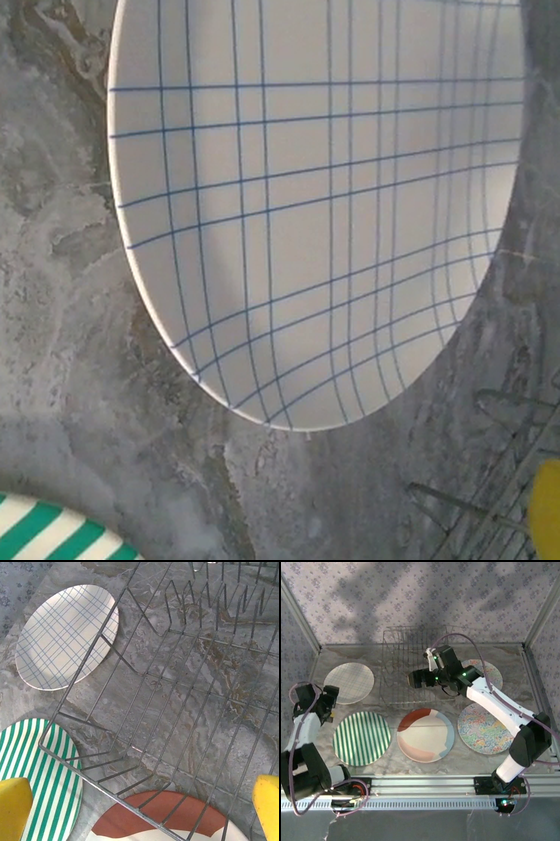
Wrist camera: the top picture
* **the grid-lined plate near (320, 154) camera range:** 0.24 meters
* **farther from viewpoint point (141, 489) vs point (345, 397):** point (345, 397)
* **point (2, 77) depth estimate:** 0.15 meters
